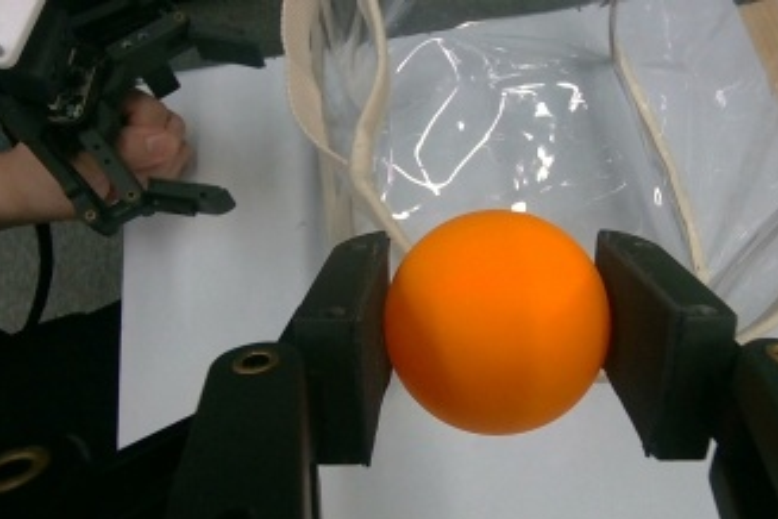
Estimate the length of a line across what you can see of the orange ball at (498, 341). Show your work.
Physical span ≈ 4.2 cm
Endpoints: (498, 213), (498, 434)
Span in pixels = 434 − 213 = 221 px
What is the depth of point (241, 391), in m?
0.07
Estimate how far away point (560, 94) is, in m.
0.40
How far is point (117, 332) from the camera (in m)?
0.46
